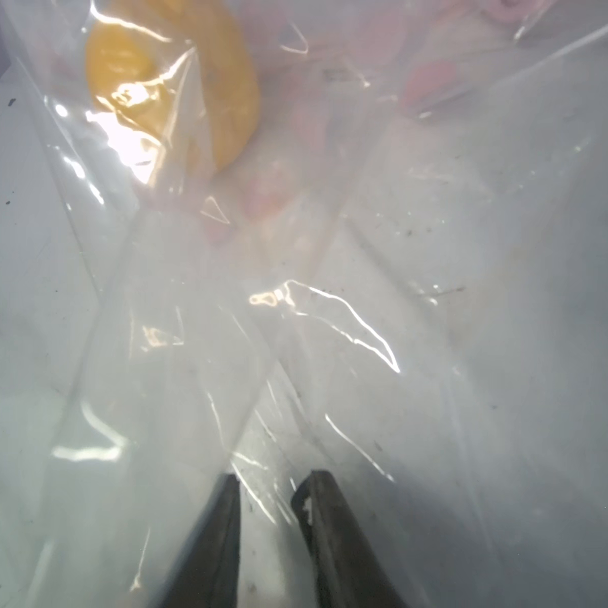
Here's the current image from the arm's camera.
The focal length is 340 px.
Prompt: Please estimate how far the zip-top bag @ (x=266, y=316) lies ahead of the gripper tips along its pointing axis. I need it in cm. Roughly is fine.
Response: Estimated 5 cm.

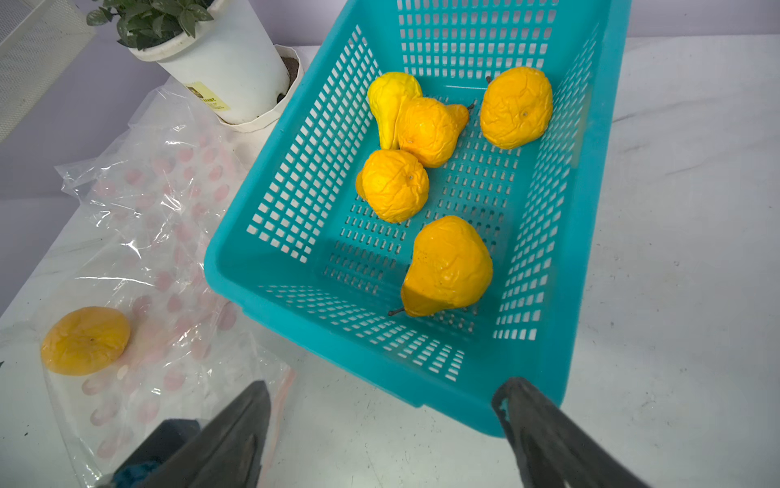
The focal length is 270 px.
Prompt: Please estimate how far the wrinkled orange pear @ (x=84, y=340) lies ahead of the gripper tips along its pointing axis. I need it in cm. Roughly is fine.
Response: Estimated 17 cm.

